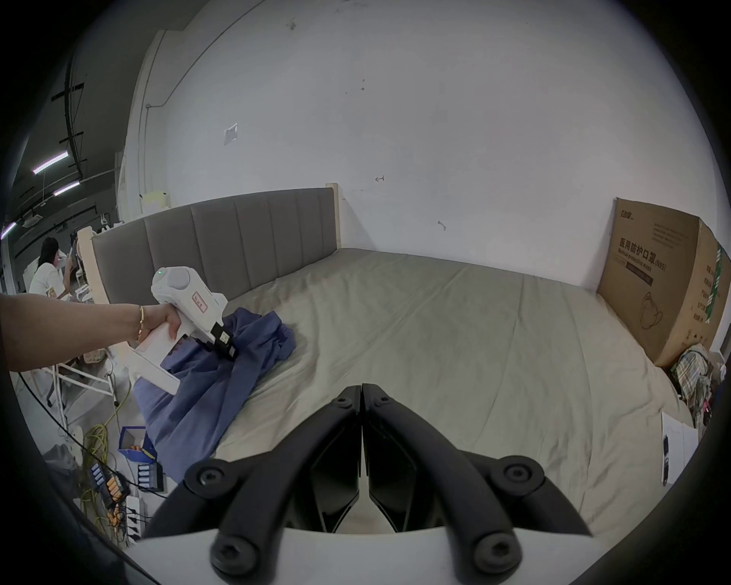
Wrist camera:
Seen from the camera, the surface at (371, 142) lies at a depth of 98 cm.
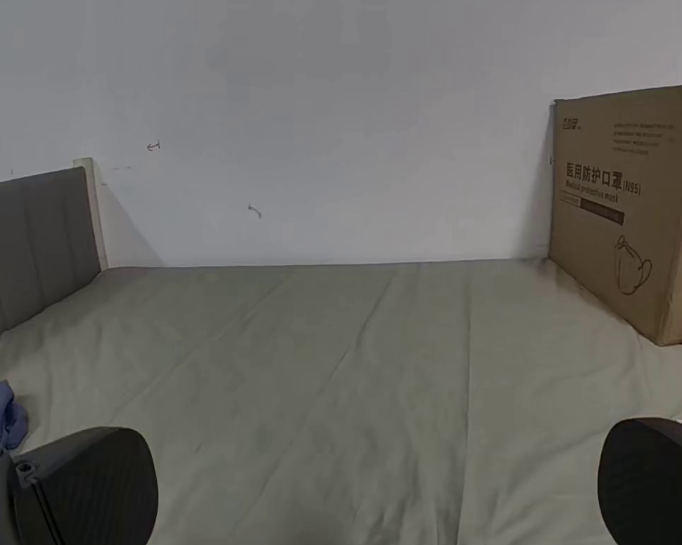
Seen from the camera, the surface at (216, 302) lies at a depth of 97 cm.
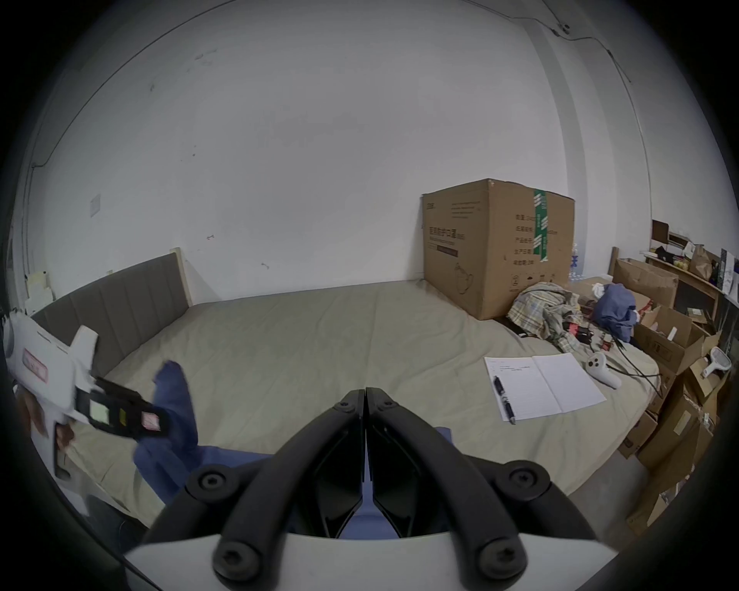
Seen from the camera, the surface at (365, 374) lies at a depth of 51 cm.
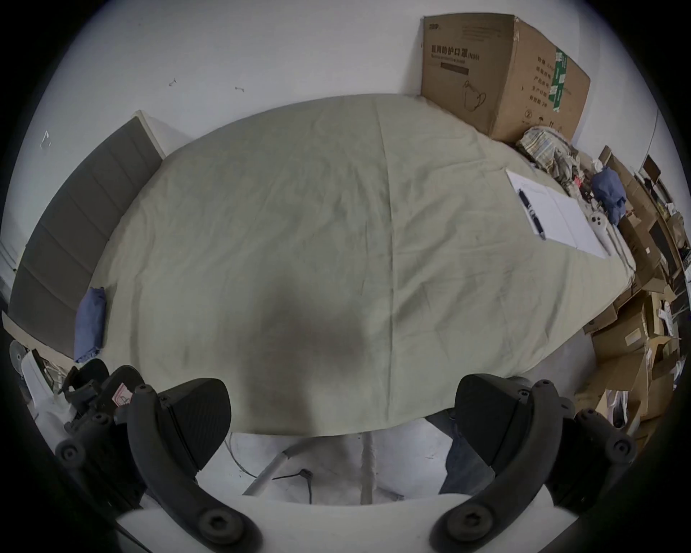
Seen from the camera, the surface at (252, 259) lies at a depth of 28 cm.
